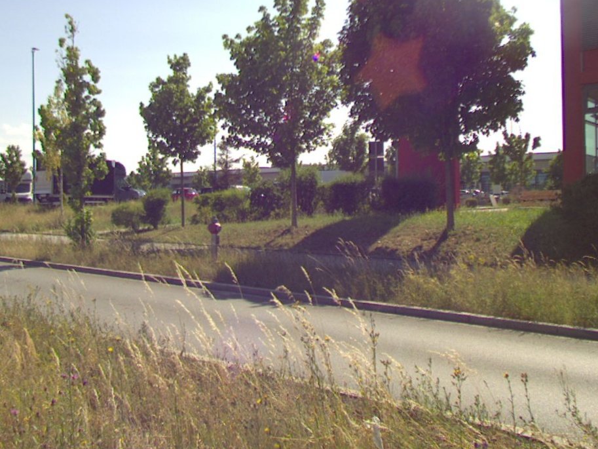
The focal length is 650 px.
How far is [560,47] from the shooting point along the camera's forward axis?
2288 centimetres

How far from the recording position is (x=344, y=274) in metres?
11.9

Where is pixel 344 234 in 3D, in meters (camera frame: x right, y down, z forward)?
(1.31, 0.27, 19.52)

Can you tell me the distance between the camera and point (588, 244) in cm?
1542

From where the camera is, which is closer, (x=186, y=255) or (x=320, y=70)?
(x=186, y=255)

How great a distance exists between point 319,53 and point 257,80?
9.86ft

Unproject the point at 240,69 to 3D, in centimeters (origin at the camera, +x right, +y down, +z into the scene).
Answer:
(-188, -477, 2031)

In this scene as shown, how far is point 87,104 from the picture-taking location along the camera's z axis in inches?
633

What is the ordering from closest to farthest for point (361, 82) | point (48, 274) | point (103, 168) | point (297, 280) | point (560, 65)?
point (297, 280), point (48, 274), point (103, 168), point (361, 82), point (560, 65)

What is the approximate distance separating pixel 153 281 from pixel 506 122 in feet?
30.5

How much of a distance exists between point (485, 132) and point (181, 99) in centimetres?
1097

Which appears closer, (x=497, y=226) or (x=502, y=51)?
(x=502, y=51)

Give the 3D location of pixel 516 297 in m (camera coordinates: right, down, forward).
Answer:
(2.86, 0.93, 9.06)

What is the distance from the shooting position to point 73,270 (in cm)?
1401

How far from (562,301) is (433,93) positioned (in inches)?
338

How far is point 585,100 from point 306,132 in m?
9.58

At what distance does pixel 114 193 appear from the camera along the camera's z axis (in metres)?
43.4

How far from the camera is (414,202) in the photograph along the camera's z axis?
955 inches

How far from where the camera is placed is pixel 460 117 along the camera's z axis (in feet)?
58.6

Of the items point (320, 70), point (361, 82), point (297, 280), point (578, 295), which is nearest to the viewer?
point (578, 295)

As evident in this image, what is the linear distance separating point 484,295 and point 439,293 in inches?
23.2

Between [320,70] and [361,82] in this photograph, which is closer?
[361,82]

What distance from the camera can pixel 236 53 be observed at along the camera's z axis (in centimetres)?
2083
